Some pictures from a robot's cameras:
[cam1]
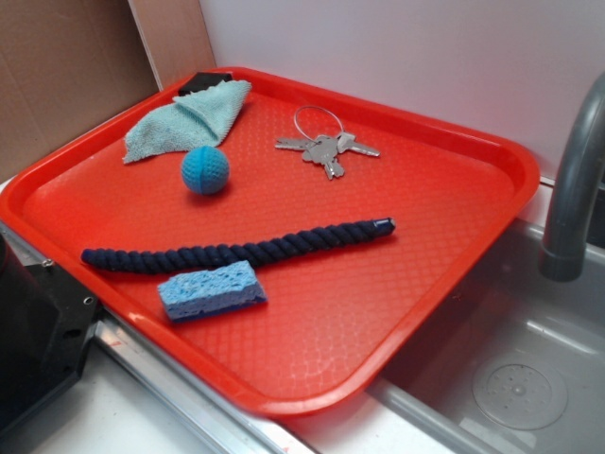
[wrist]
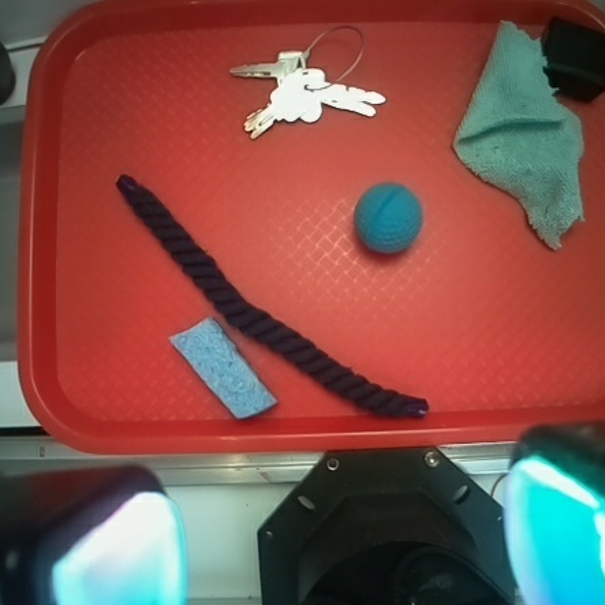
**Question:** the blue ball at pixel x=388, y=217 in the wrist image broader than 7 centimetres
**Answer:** No

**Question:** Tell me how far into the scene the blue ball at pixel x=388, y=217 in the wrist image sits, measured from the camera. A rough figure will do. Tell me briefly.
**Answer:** Maybe 25 centimetres.

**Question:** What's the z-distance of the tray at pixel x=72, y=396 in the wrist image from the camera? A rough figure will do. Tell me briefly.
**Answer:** Approximately 28 centimetres.

